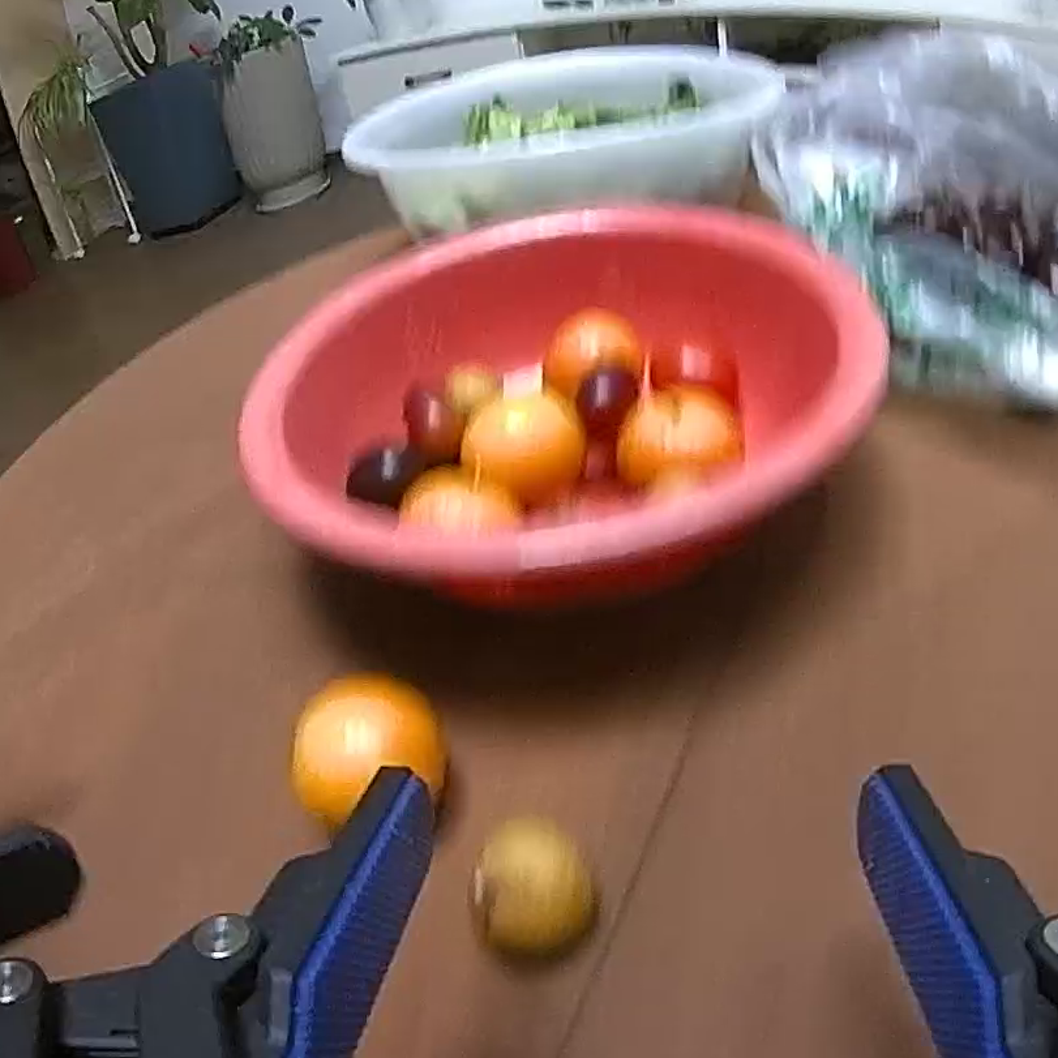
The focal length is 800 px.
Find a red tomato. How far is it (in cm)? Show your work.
Pixel: (707, 365)
Opposite edges: (650, 358), (738, 377)
Span in the image = √((738 - 650)² + (377 - 358)²) = 90 px
Actual span ≈ 3.1 cm
Depth = focal length · actual span / span in the image = 800 · 3.1 / 90 = 27.6 cm
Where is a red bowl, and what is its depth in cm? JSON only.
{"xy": [744, 283], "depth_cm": 26.9}
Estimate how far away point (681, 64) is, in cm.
42.2
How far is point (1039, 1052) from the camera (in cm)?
6.1
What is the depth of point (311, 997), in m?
0.069
